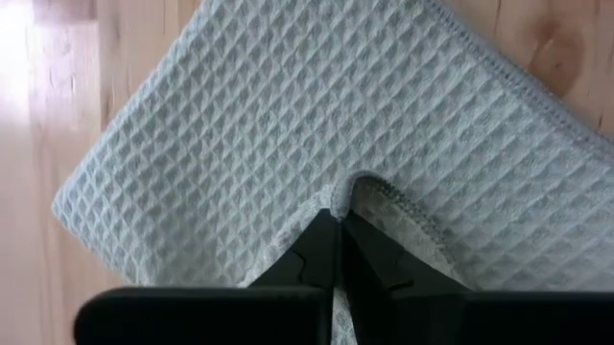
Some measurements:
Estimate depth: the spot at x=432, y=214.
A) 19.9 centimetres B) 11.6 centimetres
B
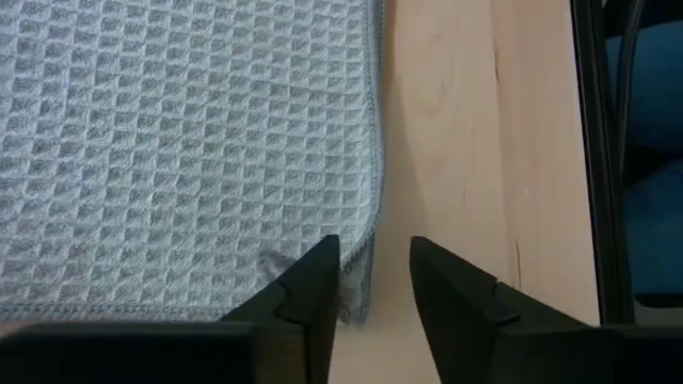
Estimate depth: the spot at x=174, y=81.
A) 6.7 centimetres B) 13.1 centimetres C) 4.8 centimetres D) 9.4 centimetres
B
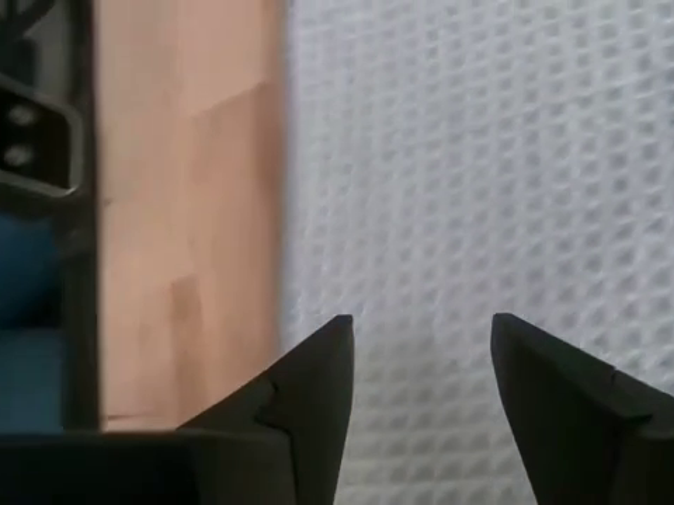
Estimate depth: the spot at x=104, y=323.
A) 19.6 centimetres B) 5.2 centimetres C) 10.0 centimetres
A
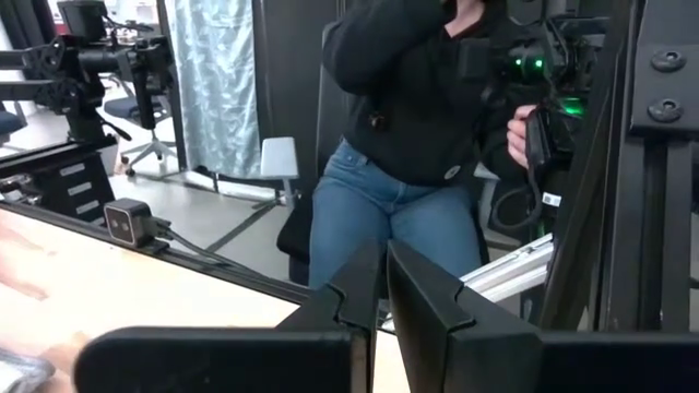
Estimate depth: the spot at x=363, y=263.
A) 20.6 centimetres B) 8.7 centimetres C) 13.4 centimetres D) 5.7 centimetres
B
